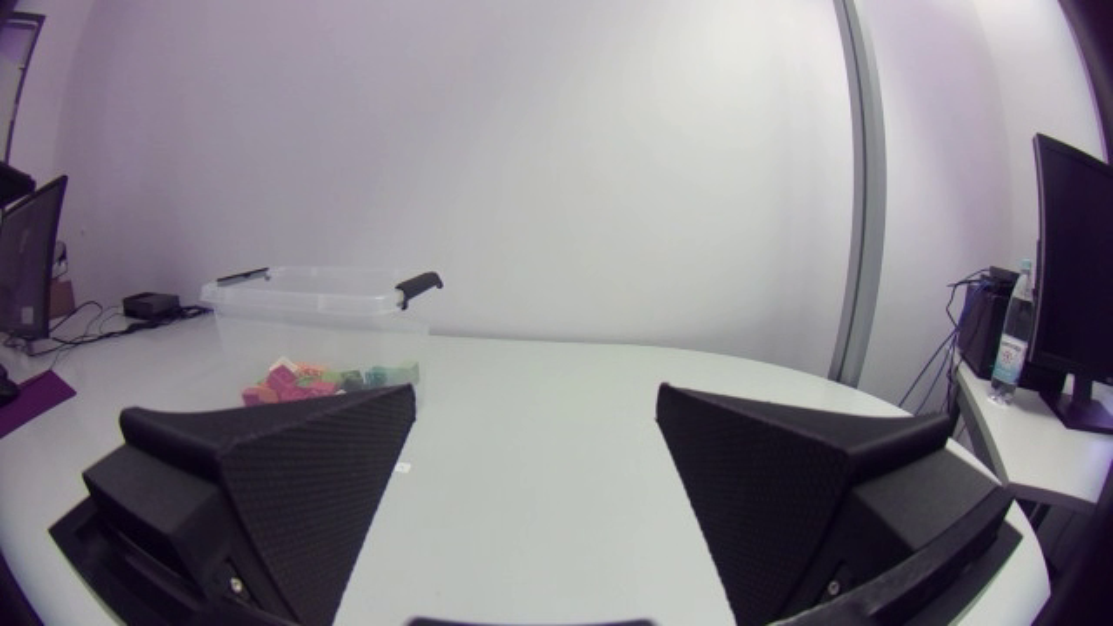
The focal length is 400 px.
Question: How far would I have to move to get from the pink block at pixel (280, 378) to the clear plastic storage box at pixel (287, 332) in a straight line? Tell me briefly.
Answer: They're about 2.6in apart.

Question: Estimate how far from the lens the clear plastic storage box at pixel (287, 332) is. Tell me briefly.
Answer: Depth: 13.9in.

